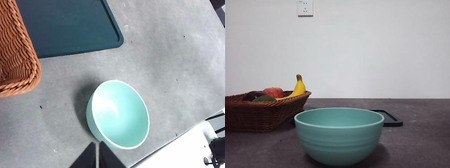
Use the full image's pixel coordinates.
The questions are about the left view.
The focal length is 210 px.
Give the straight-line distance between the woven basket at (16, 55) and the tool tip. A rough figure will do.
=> ~23 cm.
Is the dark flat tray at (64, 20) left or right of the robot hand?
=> Left.
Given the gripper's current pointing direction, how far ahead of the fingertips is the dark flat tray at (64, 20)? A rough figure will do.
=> ~35 cm.
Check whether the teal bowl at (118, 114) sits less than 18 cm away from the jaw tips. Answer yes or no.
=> No.
